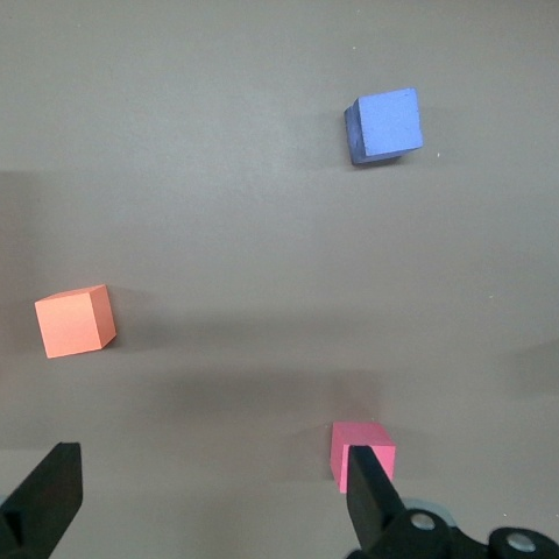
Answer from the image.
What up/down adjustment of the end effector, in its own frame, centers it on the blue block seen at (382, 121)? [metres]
0.199 m up.
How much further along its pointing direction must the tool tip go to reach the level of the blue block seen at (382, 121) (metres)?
0.303 m.
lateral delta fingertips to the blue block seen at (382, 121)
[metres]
0.147 m right.
